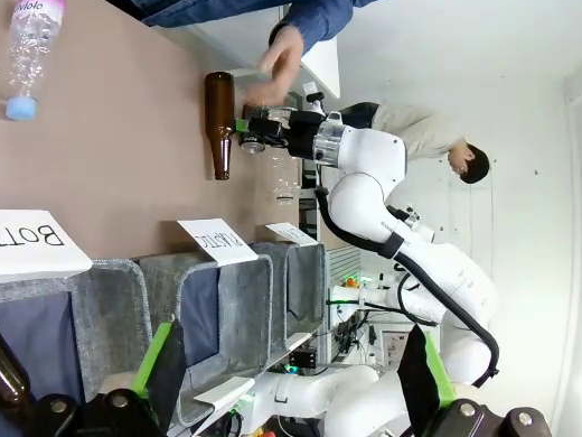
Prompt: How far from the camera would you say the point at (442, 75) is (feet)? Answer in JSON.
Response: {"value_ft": 9.2}

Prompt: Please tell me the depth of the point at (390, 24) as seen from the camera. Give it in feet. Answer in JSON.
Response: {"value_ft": 7.3}

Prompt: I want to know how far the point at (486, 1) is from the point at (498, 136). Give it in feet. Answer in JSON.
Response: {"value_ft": 4.2}

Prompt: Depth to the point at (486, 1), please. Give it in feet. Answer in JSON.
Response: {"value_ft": 5.9}

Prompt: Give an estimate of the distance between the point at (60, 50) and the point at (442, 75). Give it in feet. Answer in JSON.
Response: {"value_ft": 9.6}

